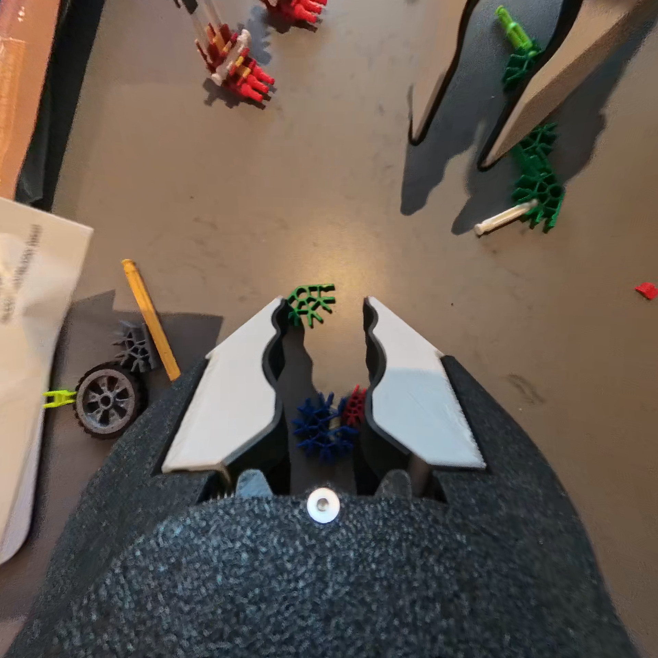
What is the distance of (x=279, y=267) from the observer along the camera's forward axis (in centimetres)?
16.8

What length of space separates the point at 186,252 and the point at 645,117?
0.897 ft

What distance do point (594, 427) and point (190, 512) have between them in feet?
0.623

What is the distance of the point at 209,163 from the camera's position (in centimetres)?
17.6

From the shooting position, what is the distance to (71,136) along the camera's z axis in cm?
18.7

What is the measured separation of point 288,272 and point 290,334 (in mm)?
38

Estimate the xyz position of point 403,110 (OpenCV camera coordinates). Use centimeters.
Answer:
(4.5, -13.1, 16.6)

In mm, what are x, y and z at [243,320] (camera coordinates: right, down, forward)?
(-52, -5, 168)

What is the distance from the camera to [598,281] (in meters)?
0.149

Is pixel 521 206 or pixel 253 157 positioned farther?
pixel 253 157

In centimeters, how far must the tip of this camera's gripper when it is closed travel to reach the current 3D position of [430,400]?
8.7

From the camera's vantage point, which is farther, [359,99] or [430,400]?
[359,99]

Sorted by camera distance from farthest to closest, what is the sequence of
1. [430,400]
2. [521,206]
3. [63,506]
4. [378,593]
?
[63,506], [521,206], [430,400], [378,593]

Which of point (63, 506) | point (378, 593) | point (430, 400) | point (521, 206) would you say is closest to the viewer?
point (378, 593)

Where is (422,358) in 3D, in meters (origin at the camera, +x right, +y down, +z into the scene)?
(0.031, 0.010, 0.092)

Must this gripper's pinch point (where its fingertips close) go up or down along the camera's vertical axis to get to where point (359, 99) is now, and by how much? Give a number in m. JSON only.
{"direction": "up", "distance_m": 0.125}

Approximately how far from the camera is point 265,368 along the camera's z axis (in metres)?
0.089

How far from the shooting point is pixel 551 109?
9.8cm

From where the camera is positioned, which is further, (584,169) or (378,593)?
(584,169)

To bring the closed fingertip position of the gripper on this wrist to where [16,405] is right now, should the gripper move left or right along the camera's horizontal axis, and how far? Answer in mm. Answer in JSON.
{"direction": "left", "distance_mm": 91}

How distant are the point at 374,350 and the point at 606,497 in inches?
6.04

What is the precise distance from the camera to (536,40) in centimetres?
15.5

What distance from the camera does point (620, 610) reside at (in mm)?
137

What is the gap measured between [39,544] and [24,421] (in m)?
0.166

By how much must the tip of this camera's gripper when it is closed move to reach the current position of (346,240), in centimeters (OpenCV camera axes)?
(1.1, -3.7, 1.3)

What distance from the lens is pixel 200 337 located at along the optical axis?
170 millimetres
